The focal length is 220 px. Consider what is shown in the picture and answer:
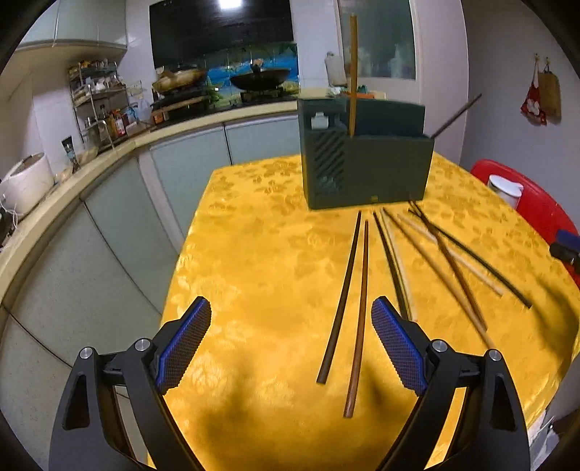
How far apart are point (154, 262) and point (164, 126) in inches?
25.90

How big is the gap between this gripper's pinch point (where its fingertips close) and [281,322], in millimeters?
84

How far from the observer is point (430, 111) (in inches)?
25.62

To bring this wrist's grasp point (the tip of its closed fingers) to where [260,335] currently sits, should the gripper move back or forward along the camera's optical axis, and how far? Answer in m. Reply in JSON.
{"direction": "forward", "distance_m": 0.063}

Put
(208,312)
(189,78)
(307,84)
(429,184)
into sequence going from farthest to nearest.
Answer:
(307,84), (189,78), (429,184), (208,312)

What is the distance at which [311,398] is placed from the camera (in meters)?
0.143

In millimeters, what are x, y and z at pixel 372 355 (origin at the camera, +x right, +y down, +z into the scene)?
(72, 99, 165)

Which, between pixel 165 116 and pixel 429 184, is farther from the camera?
pixel 165 116

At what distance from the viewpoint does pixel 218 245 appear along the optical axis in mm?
299

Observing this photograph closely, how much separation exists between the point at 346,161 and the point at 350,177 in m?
0.027

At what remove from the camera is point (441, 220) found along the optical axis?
29.6 centimetres

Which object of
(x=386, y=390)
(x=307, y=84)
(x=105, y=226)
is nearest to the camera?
(x=386, y=390)

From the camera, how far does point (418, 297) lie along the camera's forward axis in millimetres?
202

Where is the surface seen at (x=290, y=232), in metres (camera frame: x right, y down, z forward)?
(0.002, -0.012, 0.307)

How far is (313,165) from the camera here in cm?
29.4

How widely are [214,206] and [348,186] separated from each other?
235 mm

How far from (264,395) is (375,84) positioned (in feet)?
4.160

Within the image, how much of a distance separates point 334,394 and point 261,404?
5.9 centimetres

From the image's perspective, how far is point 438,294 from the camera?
0.655ft

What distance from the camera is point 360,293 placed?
0.716 ft

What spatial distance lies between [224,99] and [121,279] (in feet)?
3.986

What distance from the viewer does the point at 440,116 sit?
0.662 m

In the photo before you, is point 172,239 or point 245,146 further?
point 172,239

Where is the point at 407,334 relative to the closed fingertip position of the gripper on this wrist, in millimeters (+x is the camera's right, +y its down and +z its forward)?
(49, 4, -53)

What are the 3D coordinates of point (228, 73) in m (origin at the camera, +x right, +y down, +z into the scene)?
(-0.387, -1.065, 1.085)

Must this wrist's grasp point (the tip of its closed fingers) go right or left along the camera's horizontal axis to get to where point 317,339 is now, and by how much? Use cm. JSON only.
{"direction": "right", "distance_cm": 2.6}

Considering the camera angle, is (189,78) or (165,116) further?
(165,116)
